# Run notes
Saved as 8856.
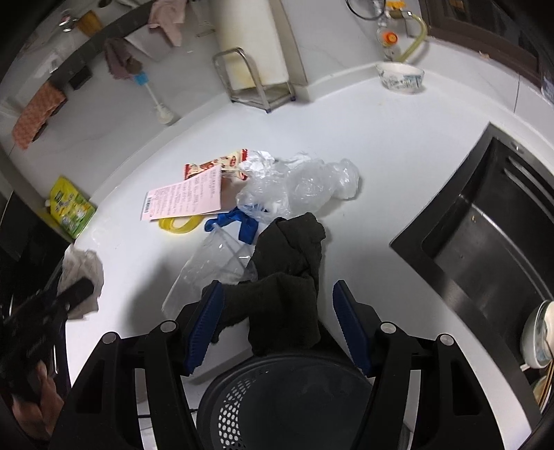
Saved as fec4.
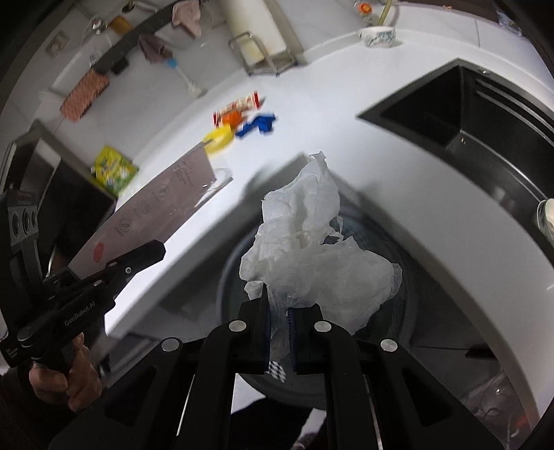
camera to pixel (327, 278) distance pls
107 mm
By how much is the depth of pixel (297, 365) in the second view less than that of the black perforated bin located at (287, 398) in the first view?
68 mm
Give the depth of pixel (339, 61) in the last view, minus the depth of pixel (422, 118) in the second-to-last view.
109 mm
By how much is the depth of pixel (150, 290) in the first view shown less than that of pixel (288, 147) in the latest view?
40 mm
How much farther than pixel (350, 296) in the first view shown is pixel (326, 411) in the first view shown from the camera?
22 mm
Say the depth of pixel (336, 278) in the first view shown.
184 mm
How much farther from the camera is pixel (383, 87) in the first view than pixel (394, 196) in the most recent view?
200 mm
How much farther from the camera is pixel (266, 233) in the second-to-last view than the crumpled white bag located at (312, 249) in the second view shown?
78 mm
